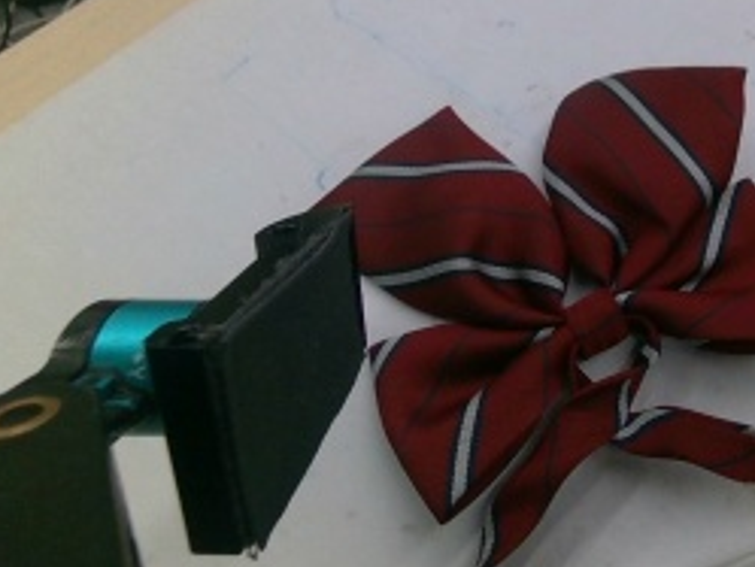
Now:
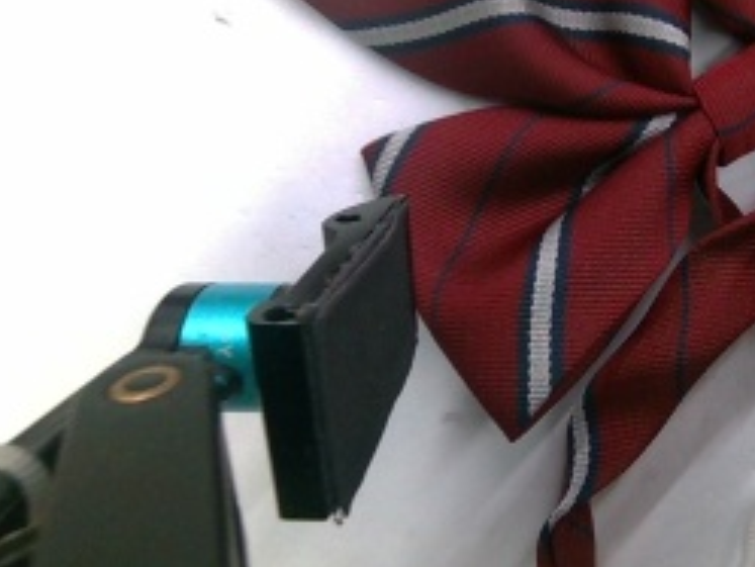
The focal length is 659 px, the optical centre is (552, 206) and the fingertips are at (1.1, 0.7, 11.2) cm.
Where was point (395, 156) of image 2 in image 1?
[388, 352]
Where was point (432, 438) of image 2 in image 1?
[393, 542]
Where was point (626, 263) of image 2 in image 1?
[517, 414]
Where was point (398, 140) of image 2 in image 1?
[391, 343]
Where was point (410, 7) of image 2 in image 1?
[406, 264]
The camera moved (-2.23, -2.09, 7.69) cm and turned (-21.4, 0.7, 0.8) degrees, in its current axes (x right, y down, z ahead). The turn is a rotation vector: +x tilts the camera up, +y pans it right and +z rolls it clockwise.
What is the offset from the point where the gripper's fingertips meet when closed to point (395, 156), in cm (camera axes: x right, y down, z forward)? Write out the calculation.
Same point in image 1: (388, 352)
Lens distortion: small
Corrected for the turn = (388, 352) rotated by (21.4, -0.7, -0.8) degrees = (382, 105)
Parallax in y = 105 - 156 = -51 px
Pixels from centre = 105 - 206 = -101 px
Depth = (focal length * move down - pixels from centre * move ahead) / parallax = (659 * (-2.09) - (-101) * 7.69) / (-51) = (-1377.31 - (-776.69)) / (-51) = -600.62 / (-51) = 11.8 cm
Right of the camera = (x - centre x) * depth / focal length = (395 - 552) * 11.8 / 659 = -2.8 cm
Down from the camera = (y - centre y) * depth / focal length = (156 - 206) * 11.8 / 659 = -0.9 cm
Offset = (right, down, depth) - fingertips = (-2.8, -0.9, 11.8) - (1.1, 0.7, 11.2) = (-3.9, -1.6, 0.6) cm
If I closed now, would that point be between the fingertips? maybe
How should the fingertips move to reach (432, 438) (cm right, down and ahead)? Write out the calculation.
Same point in image 1: (393, 542)
Lens distortion: small
Corrected for the turn = (393, 542) rotated by (21.4, -0.7, -0.8) degrees = (404, 273)
Parallax in y = 273 - 438 = -165 px
Pixels from centre = 273 - 206 = 67 px
Depth = (focal length * move down - pixels from centre * move ahead) / parallax = (659 * (-2.09) - 67 * 7.69) / (-165) = (-1377.31 - 515.23) / (-165) = -1892.54 / (-165) = 11.5 cm
Right of the camera = (x - centre x) * depth / focal length = (432 - 552) * 11.5 / 659 = -2.1 cm
Down from the camera = (y - centre y) * depth / focal length = (438 - 206) * 11.5 / 659 = 4.0 cm
Offset = (right, down, depth) - fingertips = (-2.1, 4.0, 11.5) - (1.1, 0.7, 11.2) = (-3.2, 3.3, 0.3) cm
If I closed now, would that point be between the fingertips? no
